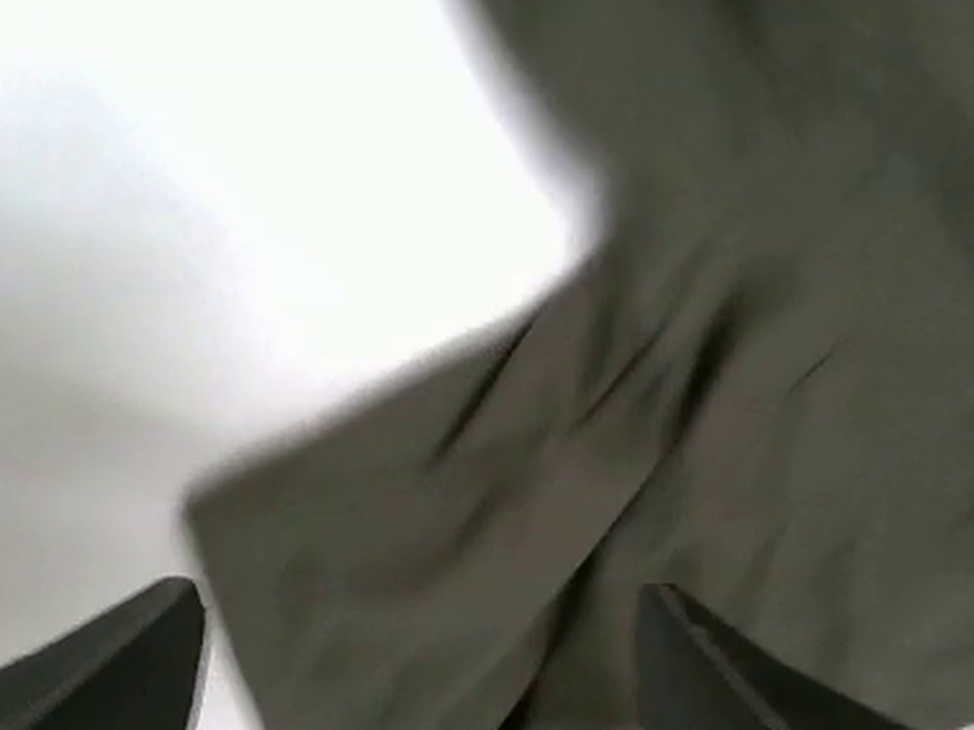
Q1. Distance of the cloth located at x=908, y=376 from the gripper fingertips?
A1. Estimated at 0.262 m.

